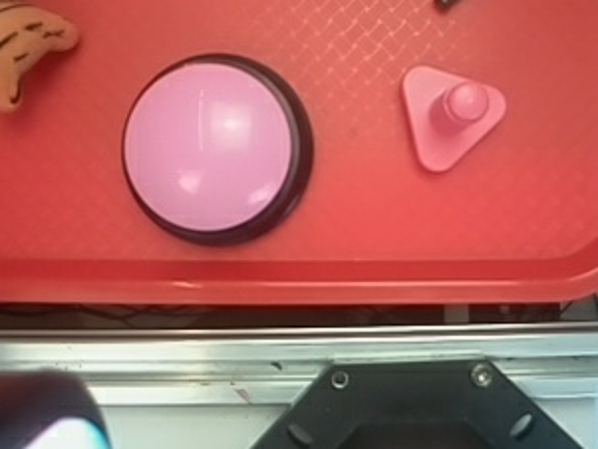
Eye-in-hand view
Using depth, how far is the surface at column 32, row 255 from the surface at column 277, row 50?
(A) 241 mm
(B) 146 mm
(B) 146 mm

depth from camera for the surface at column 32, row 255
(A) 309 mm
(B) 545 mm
(A) 309 mm

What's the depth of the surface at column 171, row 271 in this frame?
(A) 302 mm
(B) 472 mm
(A) 302 mm

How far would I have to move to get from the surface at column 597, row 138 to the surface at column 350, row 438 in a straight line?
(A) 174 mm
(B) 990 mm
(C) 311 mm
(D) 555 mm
(A) 174 mm

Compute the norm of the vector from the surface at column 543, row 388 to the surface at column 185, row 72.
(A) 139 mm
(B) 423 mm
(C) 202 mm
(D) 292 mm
(C) 202 mm

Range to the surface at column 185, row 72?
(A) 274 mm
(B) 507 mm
(A) 274 mm

